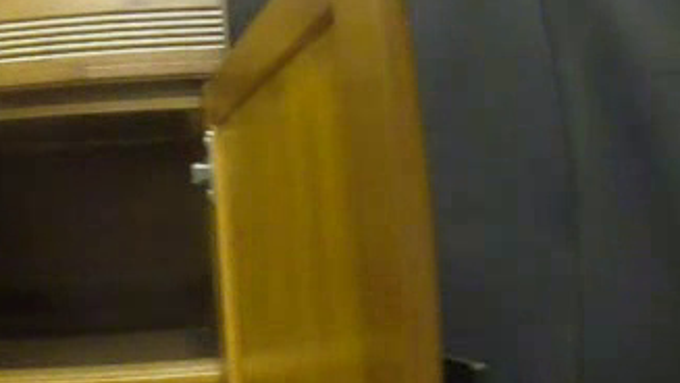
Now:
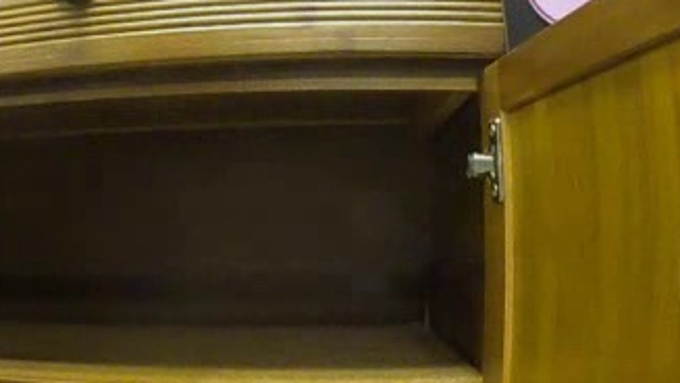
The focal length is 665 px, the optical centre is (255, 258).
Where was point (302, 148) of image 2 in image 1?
[83, 168]
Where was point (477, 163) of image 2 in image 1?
[198, 172]
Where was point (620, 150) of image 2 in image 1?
[276, 156]
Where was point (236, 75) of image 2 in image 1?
out of view
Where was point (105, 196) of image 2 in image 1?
out of view
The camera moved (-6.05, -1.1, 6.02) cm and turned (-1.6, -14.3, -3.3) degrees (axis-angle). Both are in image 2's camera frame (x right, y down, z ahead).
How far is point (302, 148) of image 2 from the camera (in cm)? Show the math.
In image 1: (83, 168)
Lens distortion: too large to triangulate
Depth by eye ≈ 81.1 cm
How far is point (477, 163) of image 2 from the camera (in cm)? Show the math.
In image 1: (198, 172)
Lens distortion: too large to triangulate
Depth by eye ≈ 40.6 cm
